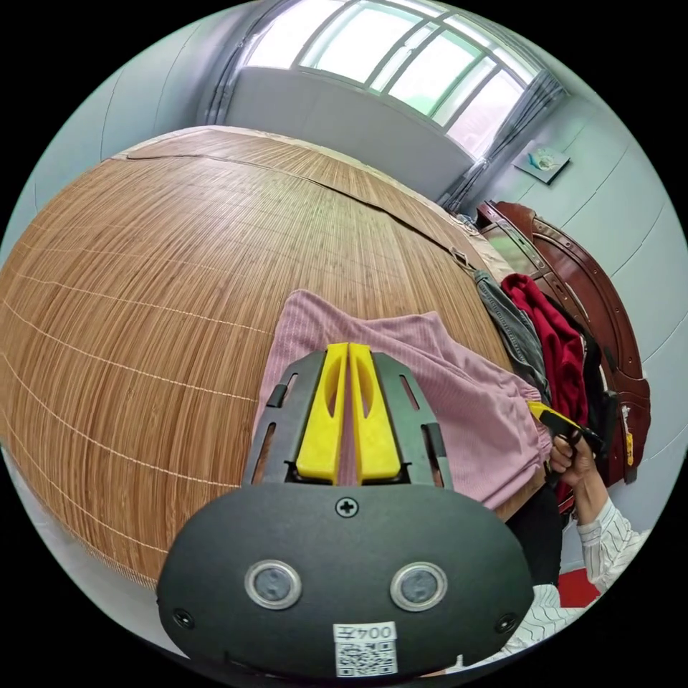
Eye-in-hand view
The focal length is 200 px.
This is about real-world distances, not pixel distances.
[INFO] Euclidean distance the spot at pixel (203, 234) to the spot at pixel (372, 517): 35.8 centimetres
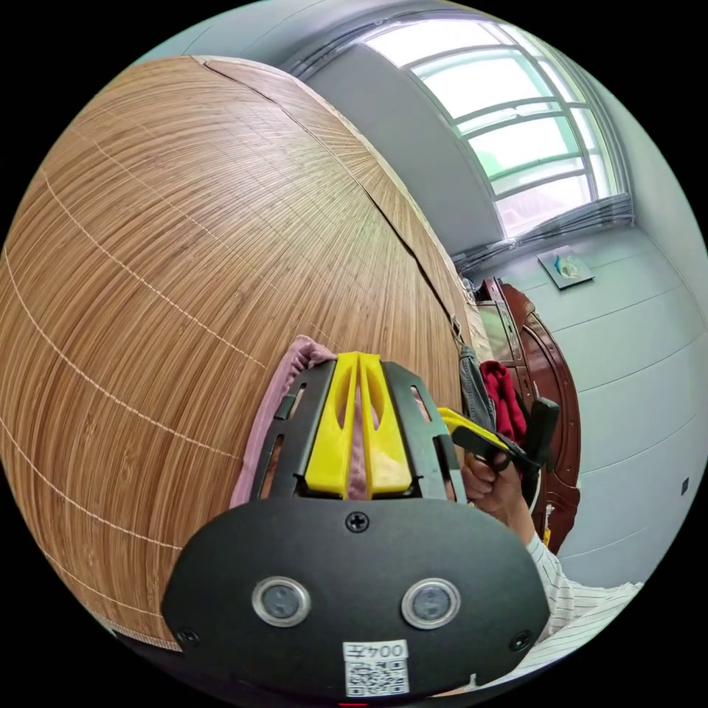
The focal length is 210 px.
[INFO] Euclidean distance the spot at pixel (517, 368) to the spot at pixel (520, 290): 105.0 centimetres
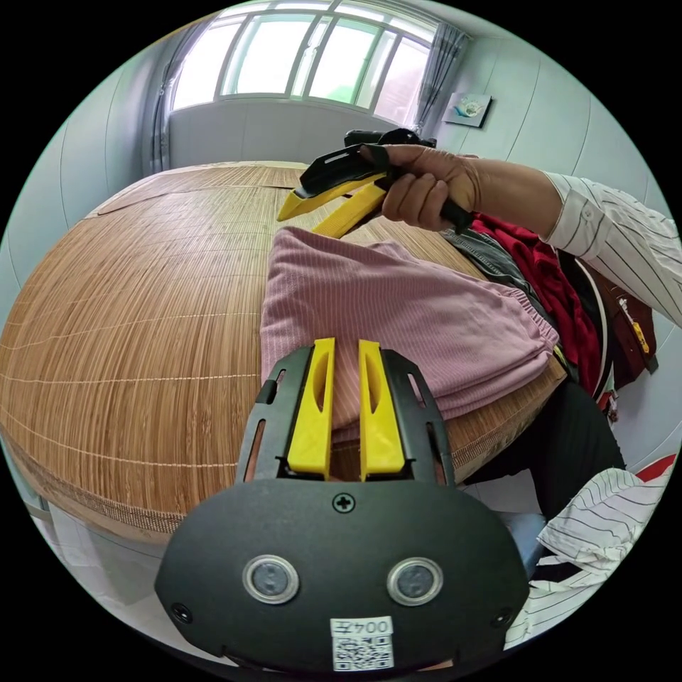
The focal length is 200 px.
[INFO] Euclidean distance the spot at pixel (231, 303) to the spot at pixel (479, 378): 30.0 centimetres
